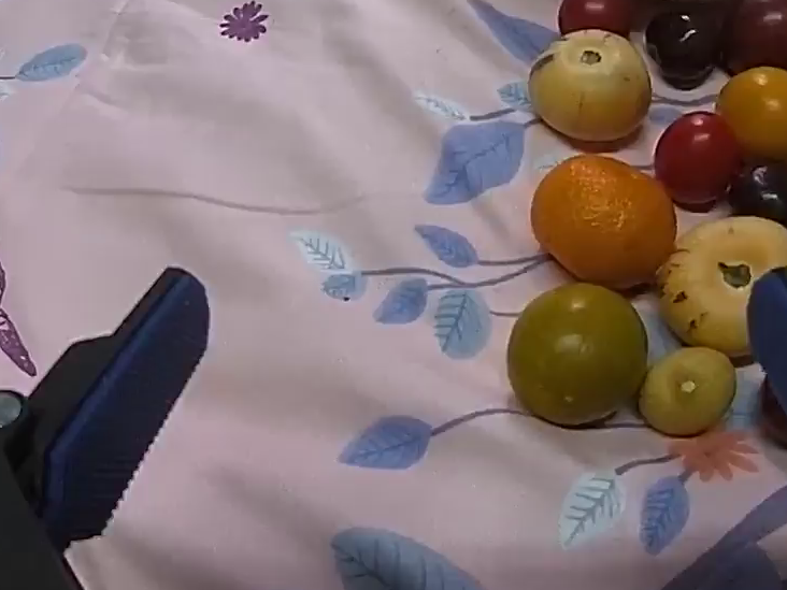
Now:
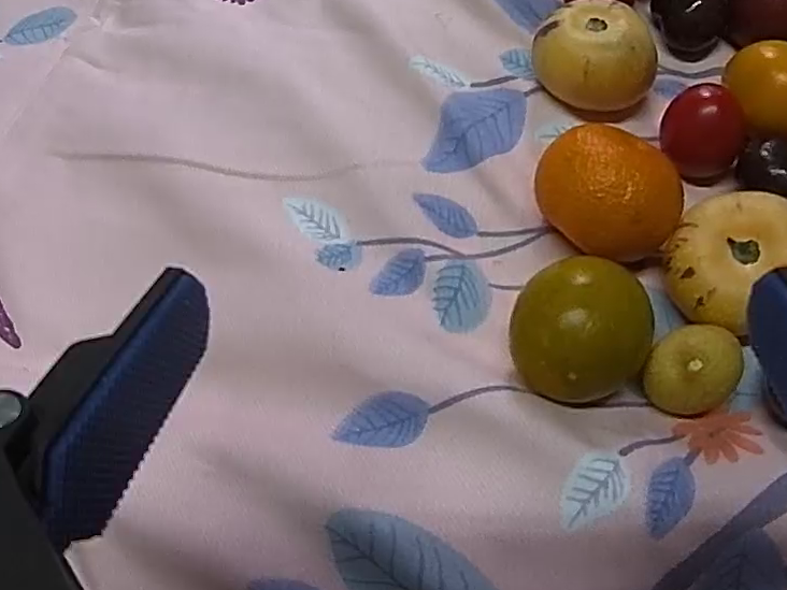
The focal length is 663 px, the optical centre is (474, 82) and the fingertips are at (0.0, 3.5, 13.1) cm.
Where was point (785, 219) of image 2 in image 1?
[776, 243]
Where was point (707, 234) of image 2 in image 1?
[700, 259]
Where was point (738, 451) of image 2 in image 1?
[732, 469]
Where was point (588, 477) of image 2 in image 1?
[585, 496]
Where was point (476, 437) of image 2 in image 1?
[477, 459]
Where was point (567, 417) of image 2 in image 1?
[564, 438]
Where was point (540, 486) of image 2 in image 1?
[539, 504]
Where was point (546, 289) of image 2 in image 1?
[543, 315]
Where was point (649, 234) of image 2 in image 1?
[643, 261]
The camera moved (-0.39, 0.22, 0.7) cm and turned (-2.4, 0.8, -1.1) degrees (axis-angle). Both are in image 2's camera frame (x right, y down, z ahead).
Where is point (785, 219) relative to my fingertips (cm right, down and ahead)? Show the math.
Same point in image 1: (776, 243)
Lens distortion: significant, but it mostly cancels in the depth
Corrected for the turn = (776, 243) rotated by (2.4, -0.8, 1.1) degrees = (759, 219)
Disparity in x = 759 − 785 = -26 px
Pixels from centre = 759 − 474 = 285 px
Depth = (focal length × move right − pixels from centre × move ahead) / disparity = (663 × (-0.39) − 285 × 0.7) / (-26) = (-258.57 − 199.5) / (-26) = -458.07 / (-26) = 17.6 cm
Right of the camera ≈ 9.0 cm
Down from the camera ≈ 4.0 cm
Offset = (right, down, depth) − fingertips = (9.0, 4.0, 17.6) − (0.0, 3.5, 13.1) = (9.0, 0.5, 4.5) cm
If I closed now, would that point be between the fingertips? no
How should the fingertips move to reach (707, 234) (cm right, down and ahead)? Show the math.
Same point in image 1: (700, 259)
Lens distortion: significant, but it mostly cancels in the depth
Corrected for the turn = (700, 259) rotated by (2.4, -0.8, 1.1) degrees = (684, 233)
Disparity in x = 684 − 707 = -23 px
Pixels from centre = 684 − 474 = 210 px
Depth = (focal length × move right − pixels from centre × move ahead) / disparity = (663 × (-0.39) − 210 × 0.7) / (-23) = (-258.57 − 147) / (-23) = -405.57 / (-23) = 17.6 cm
Right of the camera ≈ 6.6 cm
Down from the camera ≈ 4.3 cm
Offset = (right, down, depth) − fingertips = (6.6, 4.3, 17.6) − (0.0, 3.5, 13.1) = (6.6, 0.8, 4.5) cm
If I closed now, would that point be between the fingertips? no
